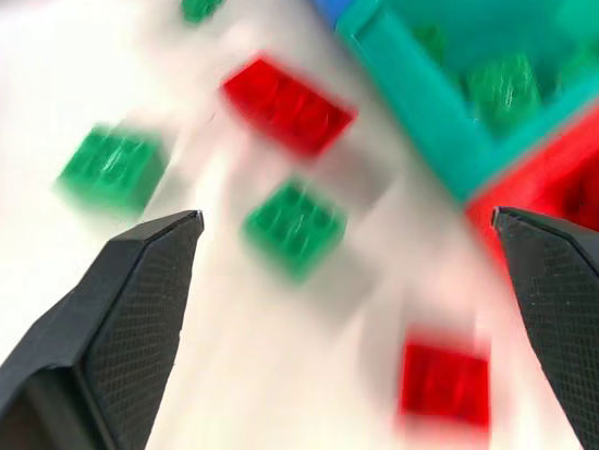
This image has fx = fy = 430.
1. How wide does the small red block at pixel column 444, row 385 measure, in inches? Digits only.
1.3
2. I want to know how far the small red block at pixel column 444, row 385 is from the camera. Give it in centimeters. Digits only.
16.1
